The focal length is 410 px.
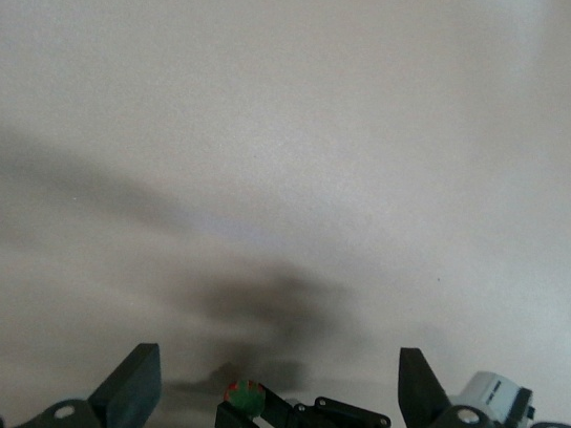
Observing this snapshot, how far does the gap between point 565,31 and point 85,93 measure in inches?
15.51

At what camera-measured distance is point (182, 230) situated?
10.96 inches

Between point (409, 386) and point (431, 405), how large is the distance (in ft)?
0.067

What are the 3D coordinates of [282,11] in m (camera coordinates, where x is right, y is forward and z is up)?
(-0.001, 0.264, 0.132)

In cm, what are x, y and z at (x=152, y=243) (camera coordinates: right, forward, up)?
(-8.8, 27.4, -2.0)

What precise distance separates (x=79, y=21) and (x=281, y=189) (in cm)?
15.7

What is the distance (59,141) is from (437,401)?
0.771ft

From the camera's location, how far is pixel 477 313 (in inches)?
16.01

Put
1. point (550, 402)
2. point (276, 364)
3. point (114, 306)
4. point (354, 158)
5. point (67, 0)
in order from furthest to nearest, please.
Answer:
point (550, 402) → point (276, 364) → point (354, 158) → point (114, 306) → point (67, 0)

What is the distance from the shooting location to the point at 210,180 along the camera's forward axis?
277 millimetres

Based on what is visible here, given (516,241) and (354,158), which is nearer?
(354,158)

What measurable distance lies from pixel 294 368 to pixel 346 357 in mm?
50

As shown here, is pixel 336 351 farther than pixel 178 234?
Yes

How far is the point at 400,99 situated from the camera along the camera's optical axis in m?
0.311

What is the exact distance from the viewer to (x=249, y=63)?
0.871 feet

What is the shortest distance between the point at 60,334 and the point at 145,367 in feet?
0.534

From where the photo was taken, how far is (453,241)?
37.0cm

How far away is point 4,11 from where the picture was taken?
217mm

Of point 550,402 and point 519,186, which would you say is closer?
point 519,186

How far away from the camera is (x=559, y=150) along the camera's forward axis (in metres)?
0.388

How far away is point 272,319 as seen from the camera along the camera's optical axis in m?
0.322

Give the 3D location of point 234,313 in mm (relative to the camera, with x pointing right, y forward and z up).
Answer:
(-38, 308, -75)

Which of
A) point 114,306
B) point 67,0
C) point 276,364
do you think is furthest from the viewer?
point 276,364
